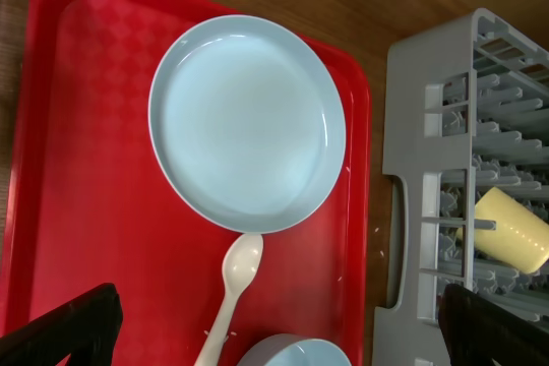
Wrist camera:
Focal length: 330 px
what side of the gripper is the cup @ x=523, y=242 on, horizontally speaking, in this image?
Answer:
right
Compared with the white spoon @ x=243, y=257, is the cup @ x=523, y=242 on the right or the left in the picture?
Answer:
right
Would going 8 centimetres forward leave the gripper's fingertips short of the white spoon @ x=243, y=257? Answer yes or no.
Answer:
yes
